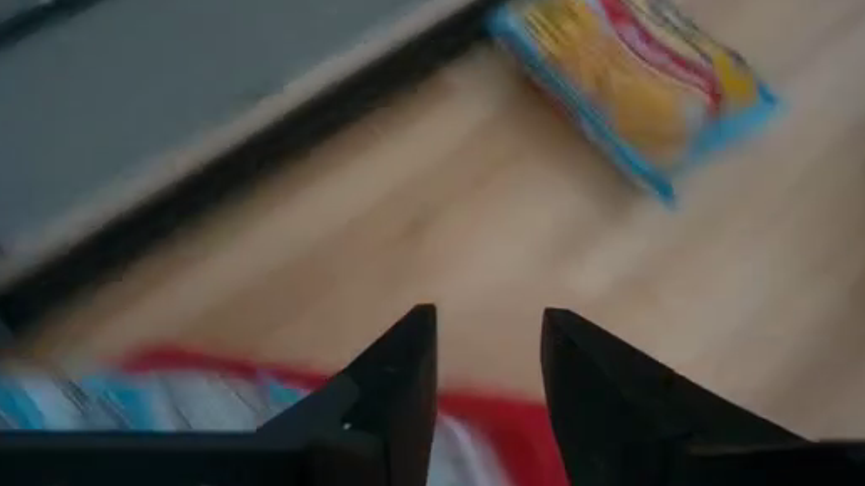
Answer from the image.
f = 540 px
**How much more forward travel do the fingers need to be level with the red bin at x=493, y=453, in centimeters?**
10.2 cm.

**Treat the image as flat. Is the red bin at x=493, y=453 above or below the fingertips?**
Below.

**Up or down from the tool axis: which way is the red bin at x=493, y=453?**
Down.

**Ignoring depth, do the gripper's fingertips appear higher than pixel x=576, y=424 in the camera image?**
Yes.

